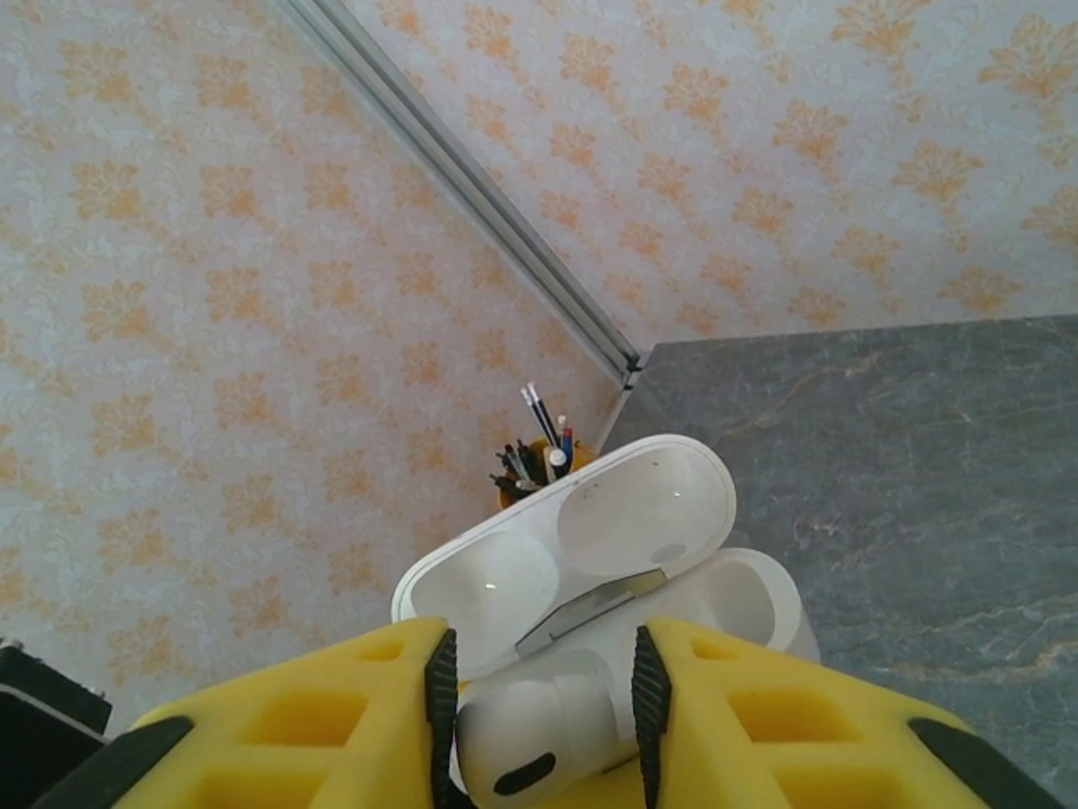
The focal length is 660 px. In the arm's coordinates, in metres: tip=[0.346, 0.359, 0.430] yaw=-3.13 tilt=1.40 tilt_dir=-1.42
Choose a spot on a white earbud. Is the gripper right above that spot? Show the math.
White earbud: pixel (526, 742)
Spot straight below the gripper: (592, 677)
Offset right in the image ≈ -0.011 m
Offset up in the image ≈ -0.008 m
Image right, in the arm's axes = (cos(yaw), sin(yaw)) = (cos(-3.13), sin(-3.13)) = (-1.000, -0.012)
Image up, in the arm's axes = (-sin(yaw), cos(yaw)) = (0.012, -1.000)
Move = offset right * image right + offset up * image up = -0.011 * (-1.000, -0.012) + (-0.008) * (0.012, -1.000) = (0.011, 0.008) m
New position = tip + move = (0.346, 0.359) + (0.011, 0.008) = (0.357, 0.367) m
Distance to move = sqrt(0.011^2 + 0.008^2) = 0.014 m
Lined up (within 0.02 m)? 0.014 < 0.02, so yes
